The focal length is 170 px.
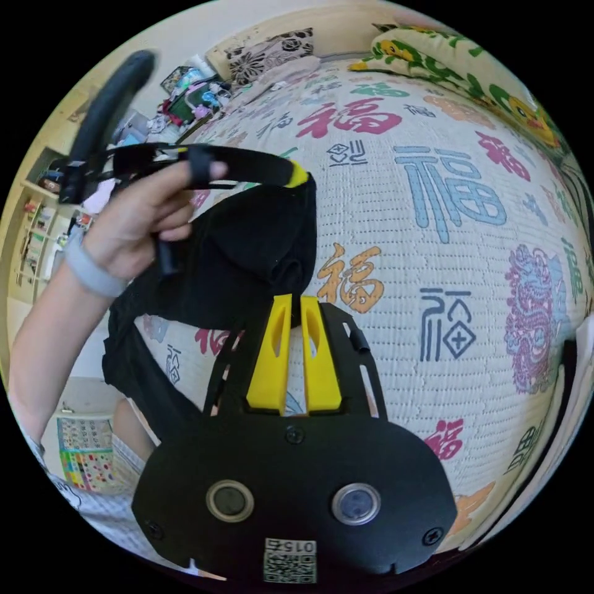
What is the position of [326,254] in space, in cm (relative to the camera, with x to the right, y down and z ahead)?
(2.8, -4.7, 17.2)

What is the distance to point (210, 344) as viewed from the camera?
0.712 ft

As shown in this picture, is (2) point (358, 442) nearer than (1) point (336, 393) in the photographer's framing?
Yes

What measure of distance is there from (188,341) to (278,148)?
1.234 ft

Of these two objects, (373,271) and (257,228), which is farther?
(257,228)

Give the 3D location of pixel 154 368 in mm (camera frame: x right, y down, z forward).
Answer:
(-313, 146, 281)

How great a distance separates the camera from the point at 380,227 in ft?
0.507

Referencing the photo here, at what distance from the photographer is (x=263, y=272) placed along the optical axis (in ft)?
0.599

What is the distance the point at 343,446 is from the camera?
0.041 m

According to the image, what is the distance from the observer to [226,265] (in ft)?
0.681

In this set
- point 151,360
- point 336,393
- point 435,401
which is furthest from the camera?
point 151,360

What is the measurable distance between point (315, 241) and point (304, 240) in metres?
0.011

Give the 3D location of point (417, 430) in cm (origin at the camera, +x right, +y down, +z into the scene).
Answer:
(10.5, 11.5, 10.5)

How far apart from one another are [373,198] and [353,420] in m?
0.202

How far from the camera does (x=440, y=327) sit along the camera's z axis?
0.118 meters

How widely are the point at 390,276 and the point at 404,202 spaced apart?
0.089 metres

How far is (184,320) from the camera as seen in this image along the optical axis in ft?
0.791

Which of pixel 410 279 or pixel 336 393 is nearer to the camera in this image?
pixel 336 393

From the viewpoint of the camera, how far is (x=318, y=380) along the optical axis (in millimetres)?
67

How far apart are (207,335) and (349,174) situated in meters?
0.287

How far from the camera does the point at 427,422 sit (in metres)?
0.104

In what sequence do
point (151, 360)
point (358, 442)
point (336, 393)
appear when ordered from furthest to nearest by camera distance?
point (151, 360) → point (336, 393) → point (358, 442)

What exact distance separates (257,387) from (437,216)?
0.692 ft
